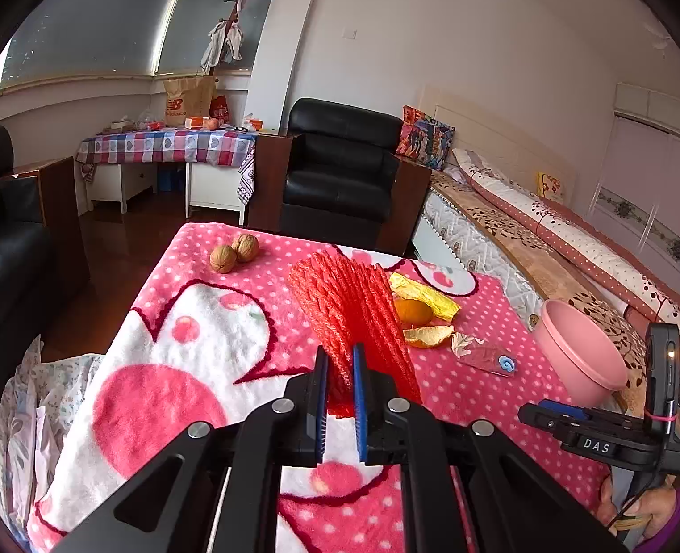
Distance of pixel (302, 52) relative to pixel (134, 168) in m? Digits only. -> 1.41
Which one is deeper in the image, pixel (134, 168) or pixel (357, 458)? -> pixel (134, 168)
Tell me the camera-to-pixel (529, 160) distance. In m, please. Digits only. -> 1.77
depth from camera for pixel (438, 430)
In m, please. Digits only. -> 0.06
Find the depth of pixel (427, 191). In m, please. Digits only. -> 1.41
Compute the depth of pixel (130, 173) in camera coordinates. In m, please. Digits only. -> 1.31
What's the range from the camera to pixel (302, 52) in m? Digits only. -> 1.48
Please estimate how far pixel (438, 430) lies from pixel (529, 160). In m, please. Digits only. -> 2.54
